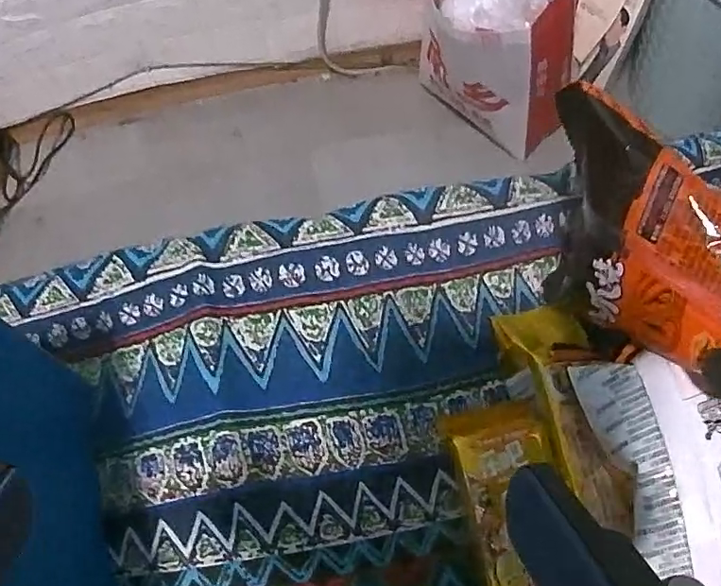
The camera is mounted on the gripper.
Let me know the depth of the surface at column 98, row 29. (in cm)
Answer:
Approximately 68 centimeters.
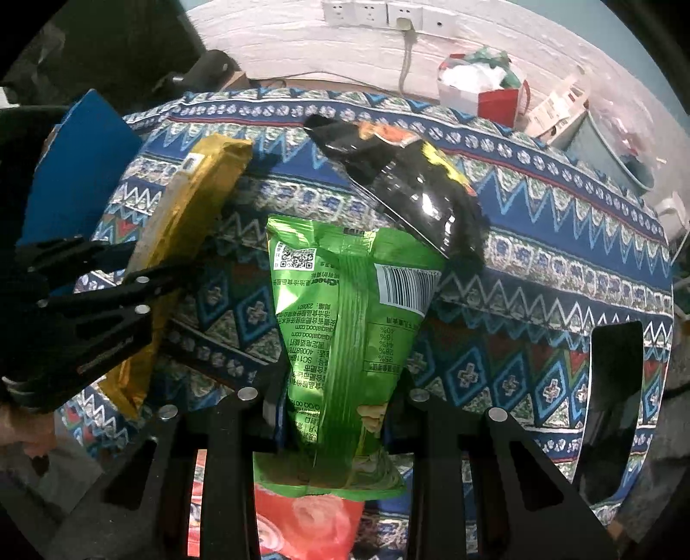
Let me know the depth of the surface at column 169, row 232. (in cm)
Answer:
Approximately 14 centimeters.
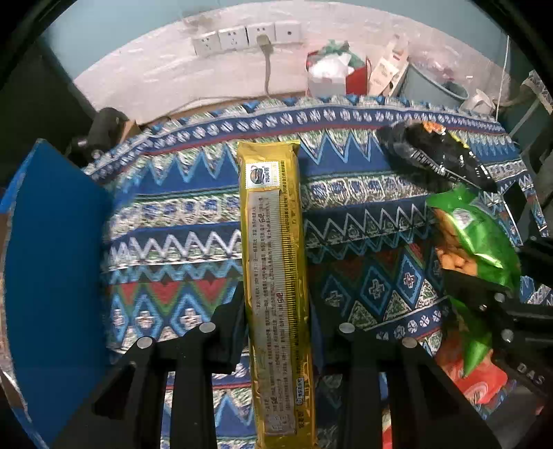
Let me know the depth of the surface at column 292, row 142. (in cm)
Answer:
Approximately 13 centimeters.
